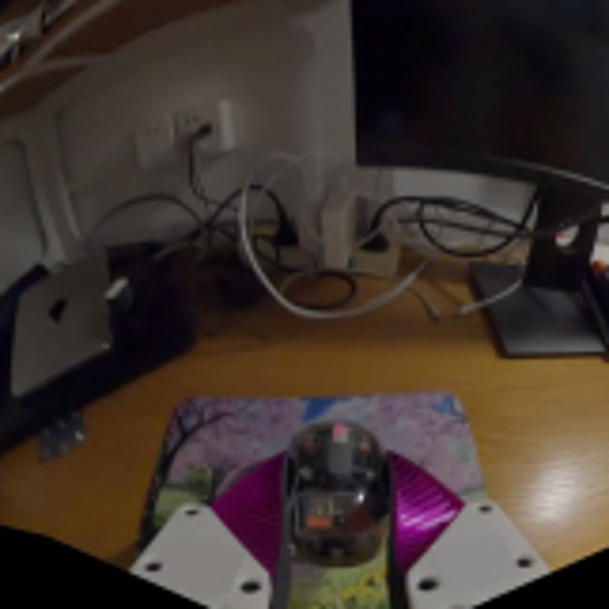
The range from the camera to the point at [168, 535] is 77 millimetres.
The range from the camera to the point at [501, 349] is 308 millimetres.
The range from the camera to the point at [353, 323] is 371 millimetres.
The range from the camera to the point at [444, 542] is 70 millimetres.
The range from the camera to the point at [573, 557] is 118 millimetres.
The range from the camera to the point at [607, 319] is 281 millimetres.
